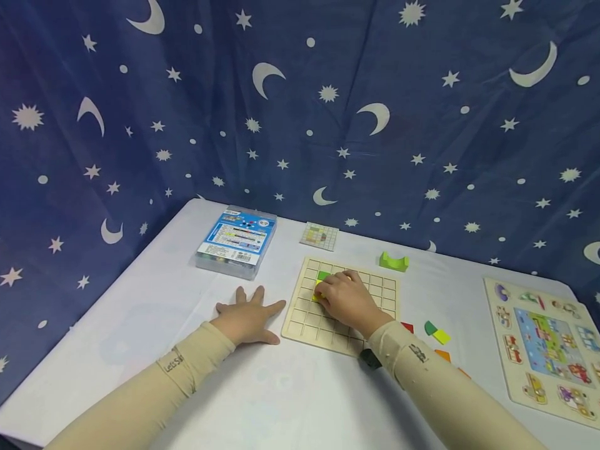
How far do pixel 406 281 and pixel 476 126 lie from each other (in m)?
0.377

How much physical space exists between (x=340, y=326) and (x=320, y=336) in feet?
0.164

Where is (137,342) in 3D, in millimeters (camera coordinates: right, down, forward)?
(-280, 225, 506)

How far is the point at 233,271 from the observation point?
62.5cm

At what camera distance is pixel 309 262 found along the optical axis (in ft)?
2.288

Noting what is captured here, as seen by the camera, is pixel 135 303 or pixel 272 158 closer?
pixel 135 303

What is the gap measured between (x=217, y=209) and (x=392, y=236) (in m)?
0.468

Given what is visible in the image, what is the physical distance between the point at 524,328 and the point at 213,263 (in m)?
0.672

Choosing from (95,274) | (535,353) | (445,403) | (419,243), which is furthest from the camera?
(419,243)

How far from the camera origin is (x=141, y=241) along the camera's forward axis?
0.662 metres

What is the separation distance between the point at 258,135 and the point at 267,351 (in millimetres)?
468

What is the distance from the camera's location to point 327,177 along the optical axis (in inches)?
26.65

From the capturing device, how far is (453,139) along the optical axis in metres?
0.578

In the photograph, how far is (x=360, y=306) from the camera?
1.636 feet

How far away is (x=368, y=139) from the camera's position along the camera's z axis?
0.590 metres

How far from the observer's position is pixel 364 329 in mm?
487

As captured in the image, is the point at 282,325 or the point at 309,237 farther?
the point at 309,237

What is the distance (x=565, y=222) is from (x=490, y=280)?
0.205m

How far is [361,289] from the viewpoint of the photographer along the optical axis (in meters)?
0.540

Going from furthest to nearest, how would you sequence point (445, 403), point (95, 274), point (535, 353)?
1. point (535, 353)
2. point (95, 274)
3. point (445, 403)

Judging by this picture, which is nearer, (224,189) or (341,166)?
(341,166)

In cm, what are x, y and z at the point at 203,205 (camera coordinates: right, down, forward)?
(-26.0, -5.9, 79.4)

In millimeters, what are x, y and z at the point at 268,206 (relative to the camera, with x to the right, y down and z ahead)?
(-83, -55, 784)
